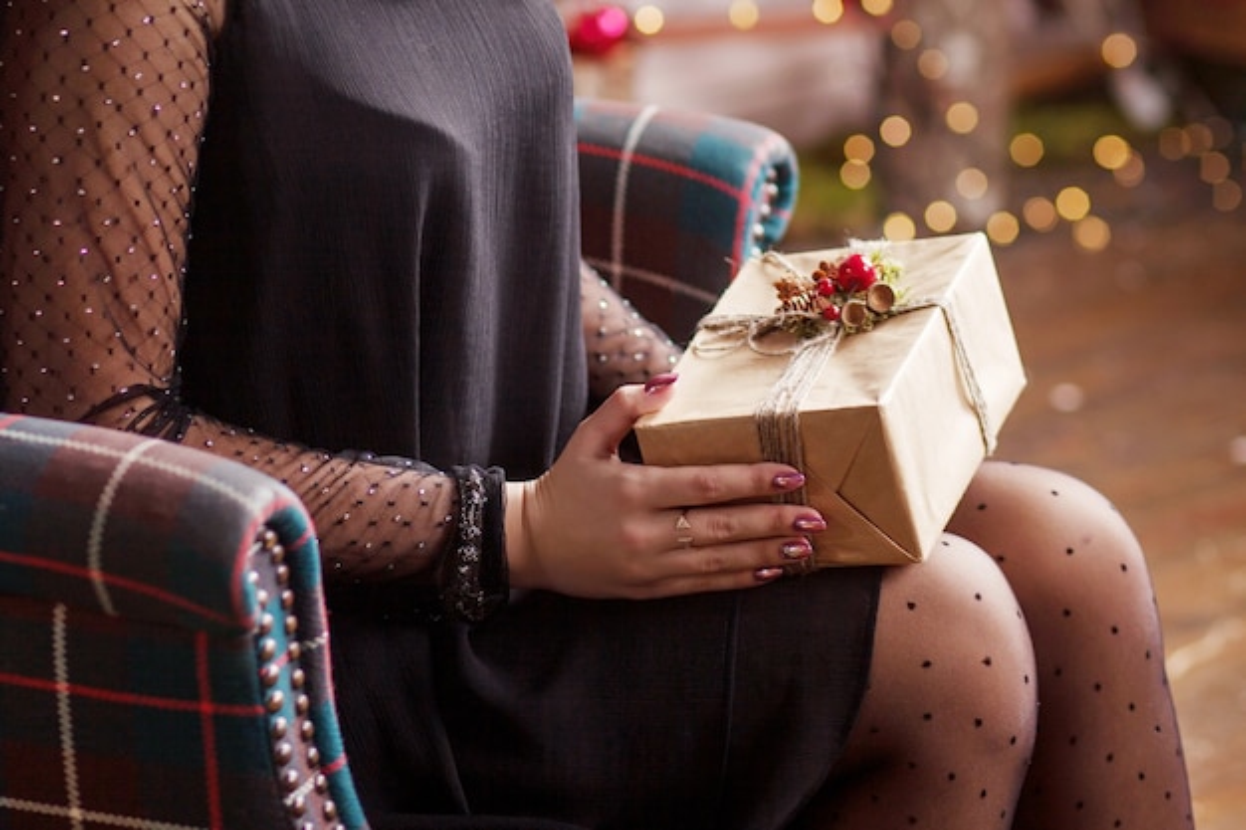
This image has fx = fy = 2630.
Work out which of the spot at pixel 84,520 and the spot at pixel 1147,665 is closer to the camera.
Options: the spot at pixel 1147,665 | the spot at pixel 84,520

the spot at pixel 84,520

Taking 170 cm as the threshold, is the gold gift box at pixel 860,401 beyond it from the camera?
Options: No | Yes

No

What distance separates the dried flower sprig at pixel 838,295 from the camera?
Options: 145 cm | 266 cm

145 cm

